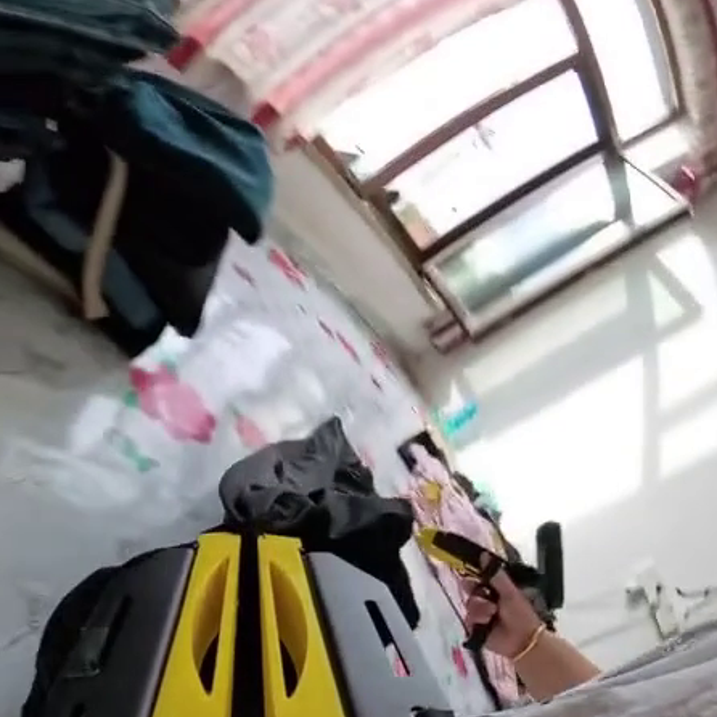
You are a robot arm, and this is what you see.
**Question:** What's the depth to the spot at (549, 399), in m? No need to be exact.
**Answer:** 3.18 metres

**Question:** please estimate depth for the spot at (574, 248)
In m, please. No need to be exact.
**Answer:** 3.46 metres

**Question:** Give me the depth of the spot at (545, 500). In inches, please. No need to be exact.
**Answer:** 114 inches

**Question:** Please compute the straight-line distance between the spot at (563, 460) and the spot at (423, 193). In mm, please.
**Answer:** 2017 millimetres

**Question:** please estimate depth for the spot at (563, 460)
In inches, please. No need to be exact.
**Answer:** 116 inches

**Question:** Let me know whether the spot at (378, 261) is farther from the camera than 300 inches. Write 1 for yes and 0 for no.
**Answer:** 0

